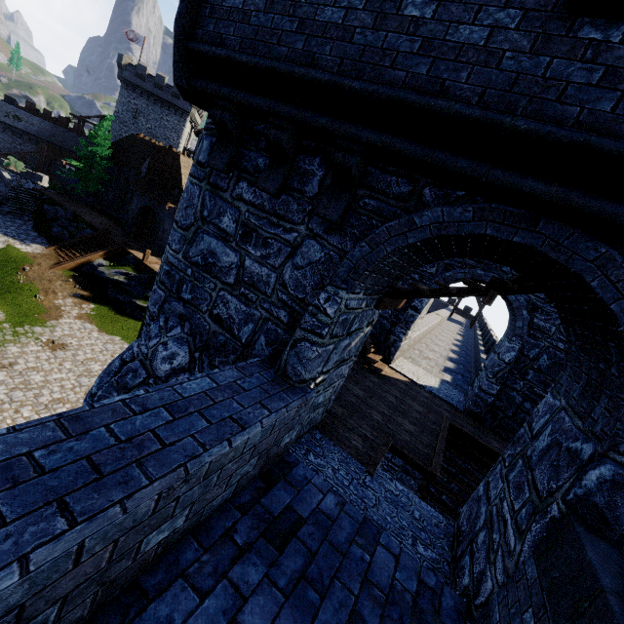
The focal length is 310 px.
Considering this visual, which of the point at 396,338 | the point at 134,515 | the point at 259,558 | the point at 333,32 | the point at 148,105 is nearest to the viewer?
the point at 134,515

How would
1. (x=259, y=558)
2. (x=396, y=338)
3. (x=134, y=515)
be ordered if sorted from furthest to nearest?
(x=396, y=338) → (x=259, y=558) → (x=134, y=515)

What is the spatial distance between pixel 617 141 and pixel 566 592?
335 cm

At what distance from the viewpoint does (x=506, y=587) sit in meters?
3.03

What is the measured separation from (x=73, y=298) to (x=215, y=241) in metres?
23.9

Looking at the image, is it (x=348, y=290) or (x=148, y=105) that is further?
(x=148, y=105)

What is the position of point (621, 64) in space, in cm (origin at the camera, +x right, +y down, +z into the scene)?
(228, -182, 230)

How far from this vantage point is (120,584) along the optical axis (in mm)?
2285

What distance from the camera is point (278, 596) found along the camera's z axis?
9.04ft

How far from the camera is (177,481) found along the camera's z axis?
7.33ft

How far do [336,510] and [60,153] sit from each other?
66219mm

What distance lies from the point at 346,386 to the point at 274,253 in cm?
513

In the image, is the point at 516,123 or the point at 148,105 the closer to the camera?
the point at 516,123

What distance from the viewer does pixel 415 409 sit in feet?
29.2

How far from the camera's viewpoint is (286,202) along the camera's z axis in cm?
421

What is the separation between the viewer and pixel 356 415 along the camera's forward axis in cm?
717

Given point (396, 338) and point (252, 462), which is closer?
point (252, 462)

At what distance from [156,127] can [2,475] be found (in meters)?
60.6

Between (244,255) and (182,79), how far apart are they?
101 inches

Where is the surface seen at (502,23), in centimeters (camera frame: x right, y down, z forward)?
(160, -242, 262)

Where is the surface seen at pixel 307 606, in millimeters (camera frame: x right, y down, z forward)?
(-39, 2624, 2775)

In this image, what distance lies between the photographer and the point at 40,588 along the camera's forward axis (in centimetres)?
159

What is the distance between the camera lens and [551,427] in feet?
12.9
